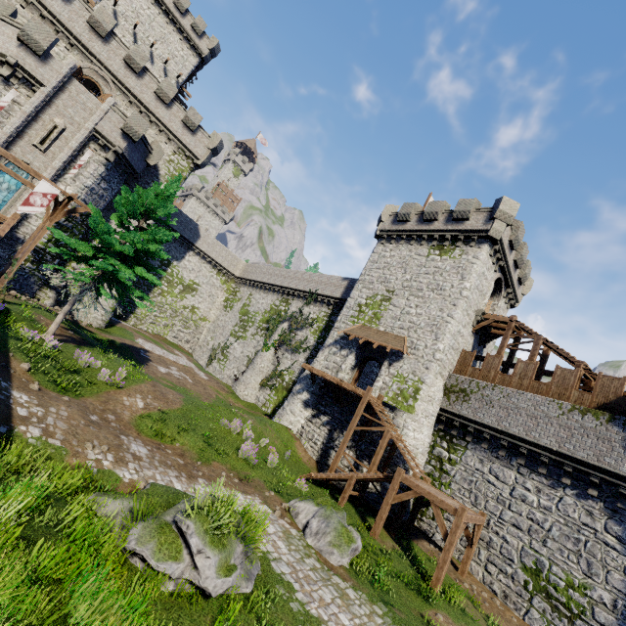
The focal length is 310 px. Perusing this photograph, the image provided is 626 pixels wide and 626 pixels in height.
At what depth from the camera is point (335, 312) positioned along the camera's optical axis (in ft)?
107

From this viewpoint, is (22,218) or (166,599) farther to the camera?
(22,218)

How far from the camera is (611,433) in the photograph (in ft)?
47.3

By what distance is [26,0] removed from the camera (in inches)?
909

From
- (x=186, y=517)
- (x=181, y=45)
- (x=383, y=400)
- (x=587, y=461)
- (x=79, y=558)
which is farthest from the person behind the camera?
(x=181, y=45)

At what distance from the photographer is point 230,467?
14391mm

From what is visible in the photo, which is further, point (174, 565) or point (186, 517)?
point (186, 517)

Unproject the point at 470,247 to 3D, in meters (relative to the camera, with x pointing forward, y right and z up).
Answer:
(23.47, 11.84, 4.88)

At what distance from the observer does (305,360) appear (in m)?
31.8

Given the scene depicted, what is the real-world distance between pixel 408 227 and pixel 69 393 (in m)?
25.9

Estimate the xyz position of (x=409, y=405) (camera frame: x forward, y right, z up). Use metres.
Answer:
(20.41, 6.28, -6.03)

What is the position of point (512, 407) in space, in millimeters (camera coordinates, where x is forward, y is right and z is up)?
(18094, 11506, -5456)

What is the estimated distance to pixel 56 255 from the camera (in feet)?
83.8

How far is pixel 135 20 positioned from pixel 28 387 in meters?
46.0

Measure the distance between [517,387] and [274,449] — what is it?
15.3m

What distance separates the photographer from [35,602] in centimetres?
379

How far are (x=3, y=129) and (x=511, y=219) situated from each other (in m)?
35.6

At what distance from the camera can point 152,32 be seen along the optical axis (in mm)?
37500

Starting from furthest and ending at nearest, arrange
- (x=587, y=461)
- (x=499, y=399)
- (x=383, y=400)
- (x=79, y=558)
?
1. (x=383, y=400)
2. (x=499, y=399)
3. (x=587, y=461)
4. (x=79, y=558)

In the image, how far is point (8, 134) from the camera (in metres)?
21.2

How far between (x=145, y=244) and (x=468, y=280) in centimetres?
2097

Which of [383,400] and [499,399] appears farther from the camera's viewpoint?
[383,400]

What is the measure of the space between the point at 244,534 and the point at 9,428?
256 inches
